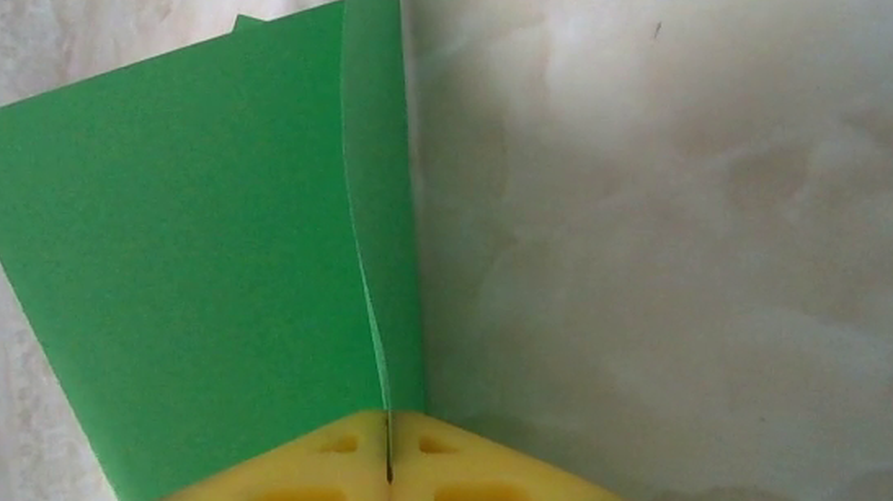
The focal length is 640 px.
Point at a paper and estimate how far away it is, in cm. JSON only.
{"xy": [165, 212], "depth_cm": 10.6}
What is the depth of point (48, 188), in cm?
10.5
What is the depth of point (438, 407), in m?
0.118
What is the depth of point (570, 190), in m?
0.095
